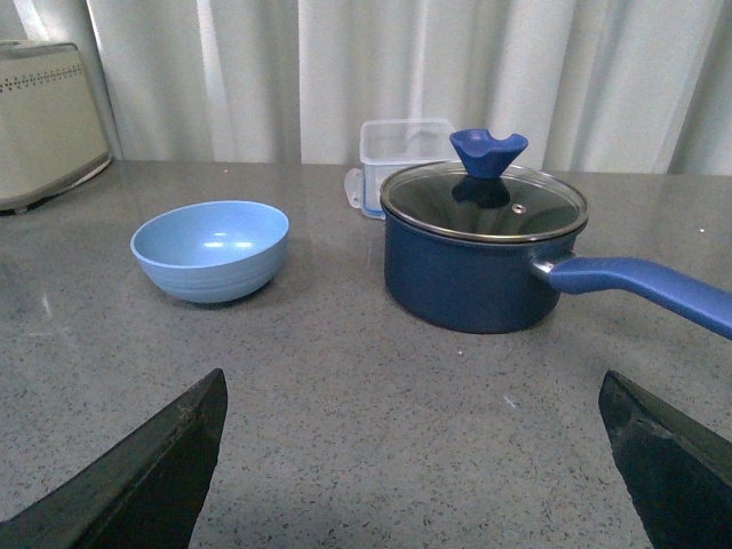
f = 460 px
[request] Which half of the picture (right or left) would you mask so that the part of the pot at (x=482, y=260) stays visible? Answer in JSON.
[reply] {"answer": "left"}
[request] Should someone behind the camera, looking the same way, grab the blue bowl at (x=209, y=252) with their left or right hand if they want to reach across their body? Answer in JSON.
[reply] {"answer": "right"}
